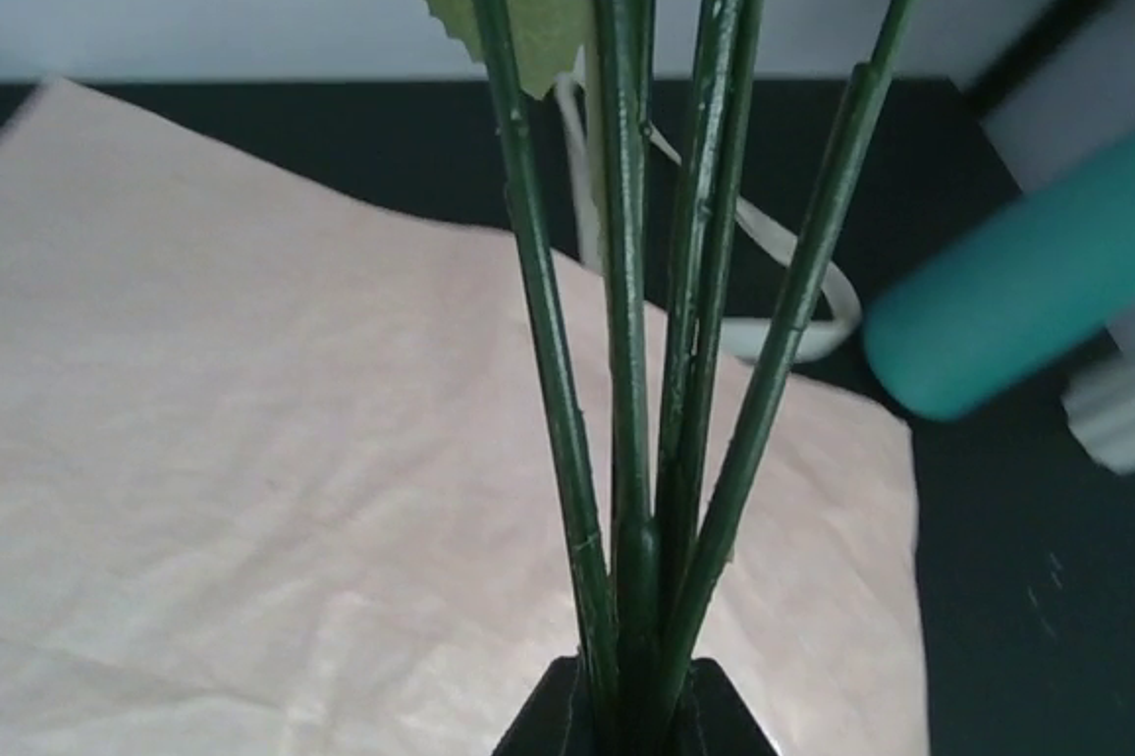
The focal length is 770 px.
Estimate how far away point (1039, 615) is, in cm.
50.8
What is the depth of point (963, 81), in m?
0.76
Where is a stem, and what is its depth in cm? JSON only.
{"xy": [525, 181], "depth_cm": 8.9}
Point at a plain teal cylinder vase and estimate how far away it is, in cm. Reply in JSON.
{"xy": [1035, 279], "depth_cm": 42.5}
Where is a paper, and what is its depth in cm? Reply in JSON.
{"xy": [285, 597], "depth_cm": 33.5}
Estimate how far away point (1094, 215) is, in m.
0.39
